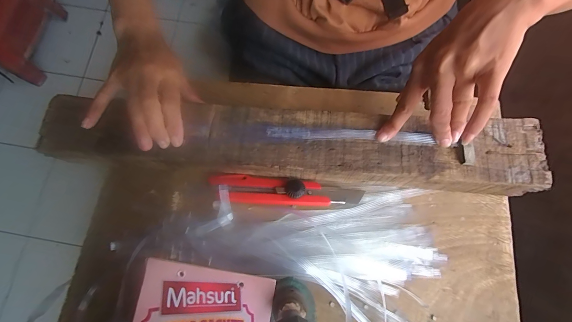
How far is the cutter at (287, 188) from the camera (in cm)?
29.8
